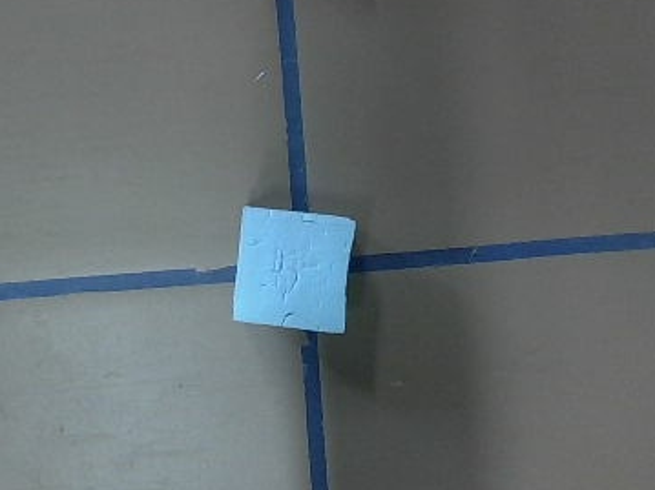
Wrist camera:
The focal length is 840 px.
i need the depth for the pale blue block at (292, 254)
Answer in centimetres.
46
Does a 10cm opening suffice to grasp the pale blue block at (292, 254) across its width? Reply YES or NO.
YES
